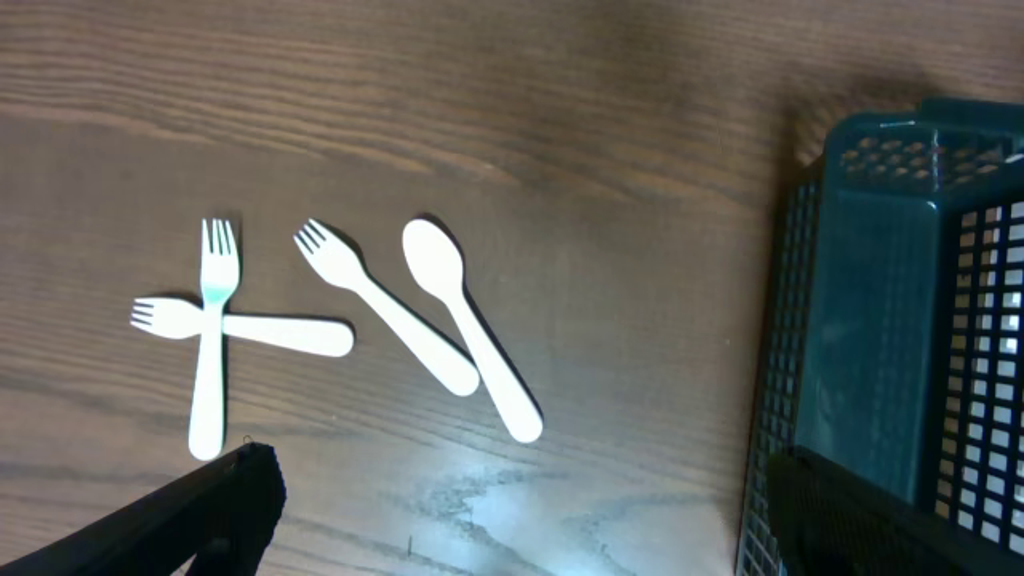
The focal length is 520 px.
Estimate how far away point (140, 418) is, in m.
0.356
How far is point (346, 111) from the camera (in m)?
0.360
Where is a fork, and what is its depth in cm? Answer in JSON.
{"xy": [218, 272], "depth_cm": 35.2}
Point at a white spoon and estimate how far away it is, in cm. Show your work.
Pixel: (432, 255)
Edge pixels: (414, 219), (525, 442)
Size in the image = sqrt((525 - 414)^2 + (442 - 219)^2) = 249 px
Real size: about 16.4 cm
Depth = focal length * real size / size in the image = 520 * 16.4 / 249 = 34.2 cm
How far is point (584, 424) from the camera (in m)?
0.338
